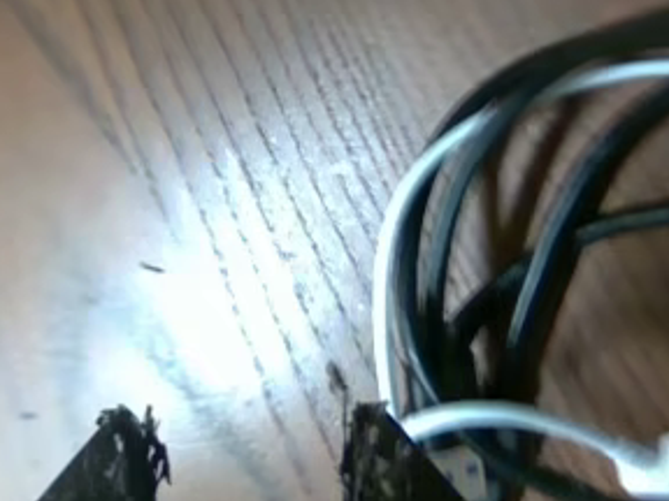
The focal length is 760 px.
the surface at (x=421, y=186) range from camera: 15.5 cm.
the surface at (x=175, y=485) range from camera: 20.6 cm.
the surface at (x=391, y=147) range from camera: 16.7 cm.
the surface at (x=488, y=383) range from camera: 16.6 cm.
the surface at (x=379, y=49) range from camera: 16.4 cm.
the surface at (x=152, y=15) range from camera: 18.5 cm.
